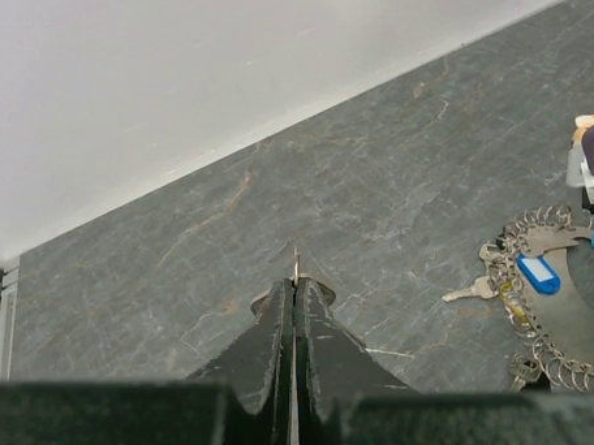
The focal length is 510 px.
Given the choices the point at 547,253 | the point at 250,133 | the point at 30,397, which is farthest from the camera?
the point at 250,133

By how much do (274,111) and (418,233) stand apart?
0.322 meters

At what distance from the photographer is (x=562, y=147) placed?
0.560m

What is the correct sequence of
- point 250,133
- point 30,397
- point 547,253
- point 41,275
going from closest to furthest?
1. point 30,397
2. point 547,253
3. point 41,275
4. point 250,133

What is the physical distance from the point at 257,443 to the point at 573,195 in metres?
0.544

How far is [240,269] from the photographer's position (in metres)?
0.574

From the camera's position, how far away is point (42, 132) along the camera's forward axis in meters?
0.659

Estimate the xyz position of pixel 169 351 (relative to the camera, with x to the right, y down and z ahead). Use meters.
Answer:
(-0.130, 0.133, 0.524)

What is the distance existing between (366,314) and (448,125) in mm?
288

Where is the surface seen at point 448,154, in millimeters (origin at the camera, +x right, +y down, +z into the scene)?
(180, -81, 604)

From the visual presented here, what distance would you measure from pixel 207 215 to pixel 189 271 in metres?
0.089

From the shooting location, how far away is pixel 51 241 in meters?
0.720

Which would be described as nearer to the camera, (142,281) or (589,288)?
(589,288)

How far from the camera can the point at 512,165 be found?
562 mm

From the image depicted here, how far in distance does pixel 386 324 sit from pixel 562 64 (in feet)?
1.449

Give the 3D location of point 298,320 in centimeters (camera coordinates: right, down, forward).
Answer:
(0.0, 2.2, 11.4)

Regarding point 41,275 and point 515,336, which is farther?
point 41,275

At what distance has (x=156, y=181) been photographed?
0.739 metres

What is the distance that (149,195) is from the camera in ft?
2.377

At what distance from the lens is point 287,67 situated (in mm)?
719

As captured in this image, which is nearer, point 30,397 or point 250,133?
point 30,397

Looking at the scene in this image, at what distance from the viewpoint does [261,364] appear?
0.285 ft

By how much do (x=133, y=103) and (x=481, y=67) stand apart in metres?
0.477
